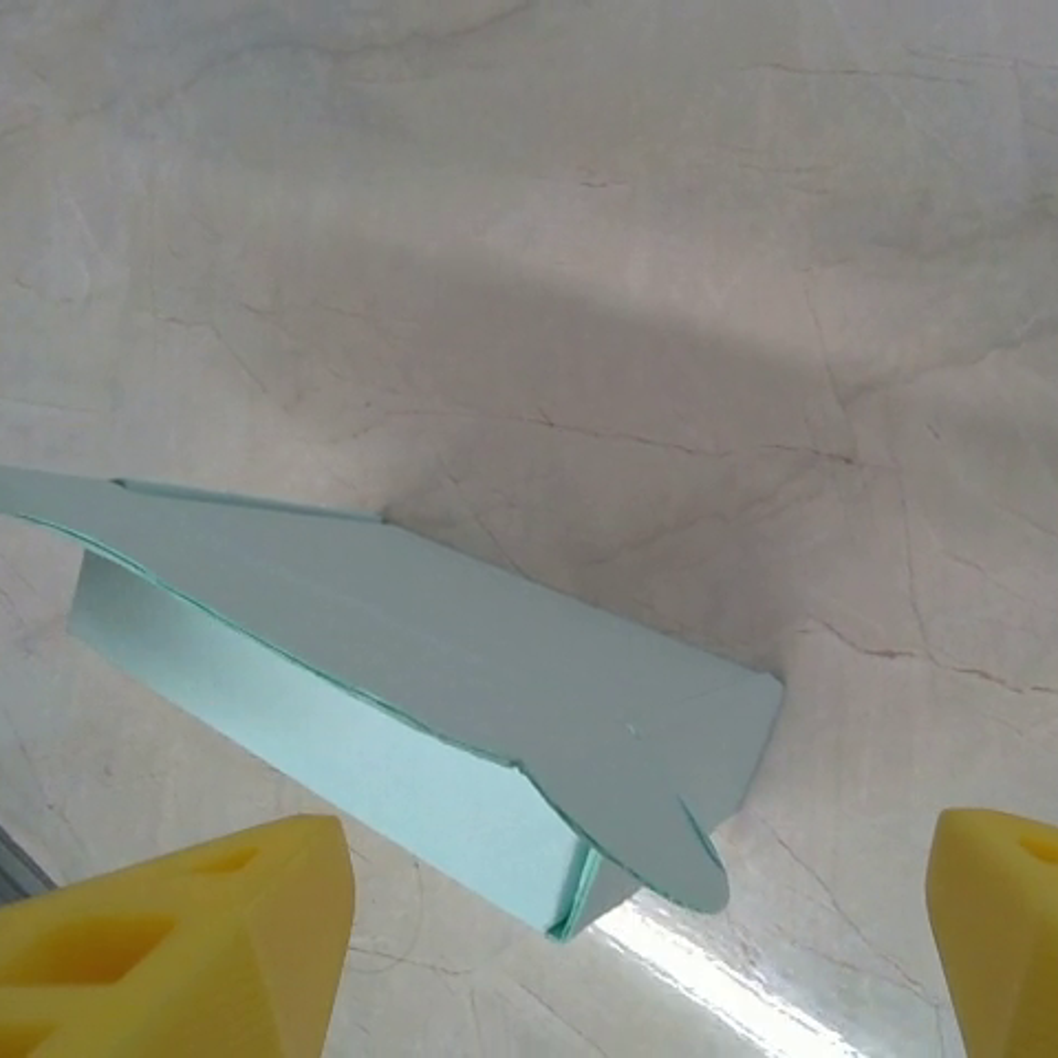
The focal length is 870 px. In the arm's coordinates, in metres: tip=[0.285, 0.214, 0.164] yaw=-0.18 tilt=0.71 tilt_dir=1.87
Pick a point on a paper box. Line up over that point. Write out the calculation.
Paper box: pixel (552, 750)
Going straight down, the gripper lands at: (845, 741)
Error right in the picture ≈ -0.026 m
Error up in the picture ≈ 0.008 m
Picture right, in the arm's axes = (cos(yaw), sin(yaw)) = (cos(-0.18), sin(-0.18)) = (0.984, -0.179)
Picture up, in the arm's axes = (-sin(yaw), cos(yaw)) = (0.179, 0.984)
Move = error right × picture right + error up × picture up = -0.026 × (0.984, -0.179) + 0.008 × (0.179, 0.984) = (-0.024, 0.013) m
Target = tip + move = (0.285, 0.214) + (-0.024, 0.013) = (0.261, 0.227) m
Distance to move = √((-0.024)² + 0.013²) = 0.027 m
Lined up already (within 0.02 m)? 0.027 ≥ 0.02, so no
